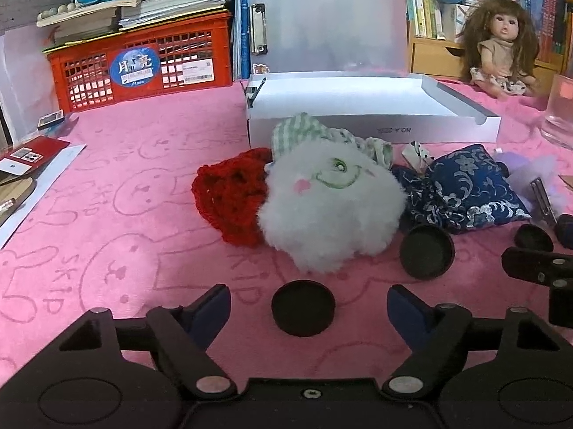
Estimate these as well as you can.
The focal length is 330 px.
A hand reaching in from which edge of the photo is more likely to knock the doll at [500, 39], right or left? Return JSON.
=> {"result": "right"}
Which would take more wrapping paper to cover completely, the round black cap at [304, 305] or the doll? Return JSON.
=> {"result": "the doll"}
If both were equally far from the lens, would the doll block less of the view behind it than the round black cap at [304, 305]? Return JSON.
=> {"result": "no"}
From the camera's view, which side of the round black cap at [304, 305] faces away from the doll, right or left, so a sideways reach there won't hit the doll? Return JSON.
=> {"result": "left"}
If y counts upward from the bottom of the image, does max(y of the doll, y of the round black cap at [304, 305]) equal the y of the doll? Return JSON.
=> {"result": "yes"}
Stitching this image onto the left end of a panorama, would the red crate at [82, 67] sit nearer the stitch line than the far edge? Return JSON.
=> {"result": "no"}
